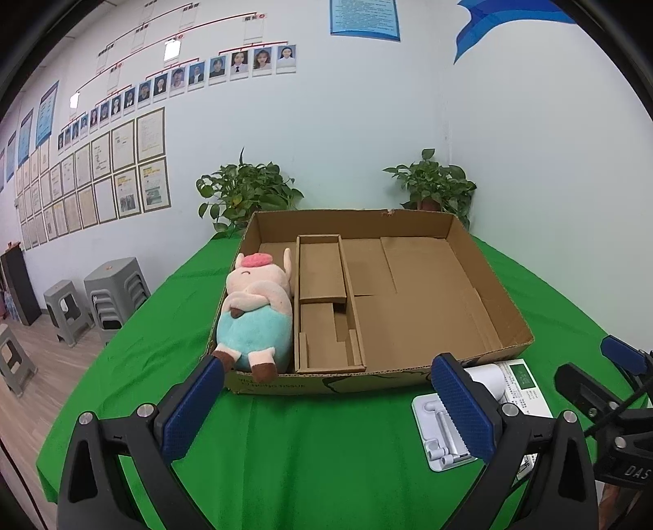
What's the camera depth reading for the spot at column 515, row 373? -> 25 centimetres
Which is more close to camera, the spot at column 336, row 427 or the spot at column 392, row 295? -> The spot at column 336, row 427
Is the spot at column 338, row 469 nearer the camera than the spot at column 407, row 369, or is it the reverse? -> The spot at column 338, row 469
